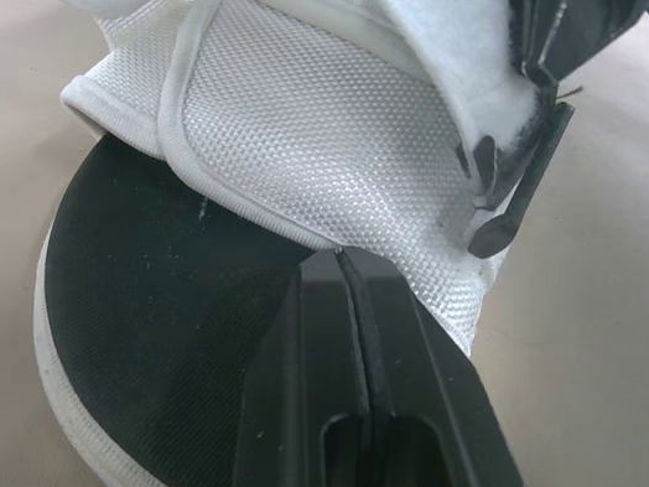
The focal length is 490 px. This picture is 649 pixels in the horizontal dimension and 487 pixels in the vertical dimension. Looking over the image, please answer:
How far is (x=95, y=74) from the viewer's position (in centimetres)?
12.1

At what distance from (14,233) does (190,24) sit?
69 millimetres

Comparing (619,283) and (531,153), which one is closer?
(531,153)

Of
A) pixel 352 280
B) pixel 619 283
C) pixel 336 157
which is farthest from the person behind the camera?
pixel 619 283

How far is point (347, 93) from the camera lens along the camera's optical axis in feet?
0.338

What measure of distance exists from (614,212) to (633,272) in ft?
0.094

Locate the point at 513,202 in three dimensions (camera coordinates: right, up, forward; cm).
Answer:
(3.3, 0.7, 8.7)

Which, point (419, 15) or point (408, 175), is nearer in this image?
point (419, 15)

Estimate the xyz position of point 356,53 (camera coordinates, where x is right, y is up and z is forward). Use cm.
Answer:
(0.7, 4.0, 10.4)

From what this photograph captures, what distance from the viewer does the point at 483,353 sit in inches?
4.39

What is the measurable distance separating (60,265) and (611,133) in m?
0.215

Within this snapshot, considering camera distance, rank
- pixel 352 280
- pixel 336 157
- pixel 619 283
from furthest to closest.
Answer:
pixel 619 283
pixel 336 157
pixel 352 280

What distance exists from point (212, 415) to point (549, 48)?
3.18 inches

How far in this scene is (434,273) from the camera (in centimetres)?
9.8

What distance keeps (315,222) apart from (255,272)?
1.6 cm

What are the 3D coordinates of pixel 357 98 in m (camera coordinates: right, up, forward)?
(0.007, 0.030, 0.103)

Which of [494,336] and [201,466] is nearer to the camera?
[201,466]

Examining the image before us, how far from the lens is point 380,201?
0.097 m

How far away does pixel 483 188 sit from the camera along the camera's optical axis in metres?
0.089

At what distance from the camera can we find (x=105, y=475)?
8.0 centimetres

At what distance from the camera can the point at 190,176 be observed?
0.349 ft

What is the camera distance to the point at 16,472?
8.8cm

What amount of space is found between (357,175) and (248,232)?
2.6 centimetres
